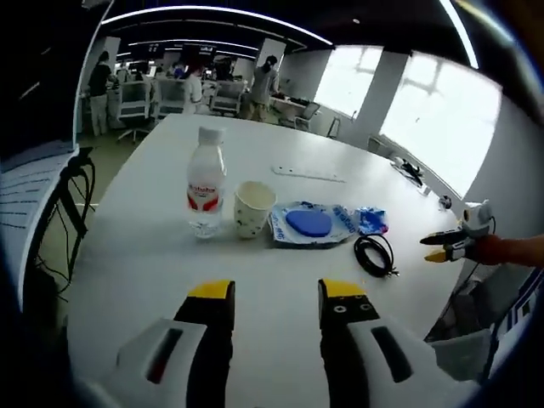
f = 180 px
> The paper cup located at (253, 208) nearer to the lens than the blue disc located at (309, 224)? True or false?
True
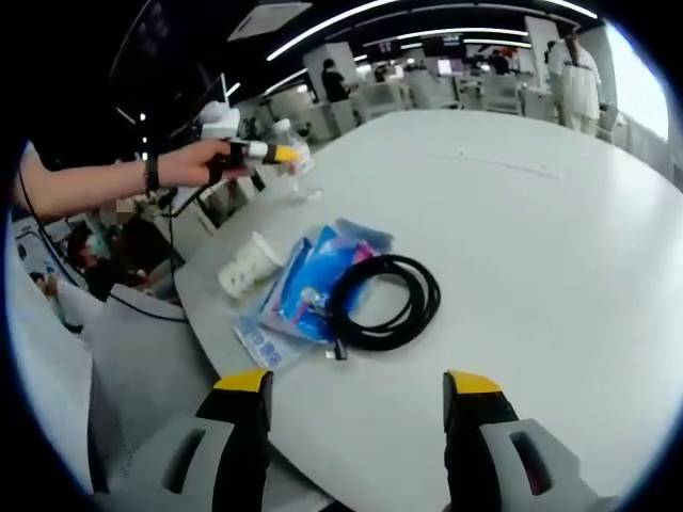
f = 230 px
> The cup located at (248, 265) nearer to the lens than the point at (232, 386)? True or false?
False
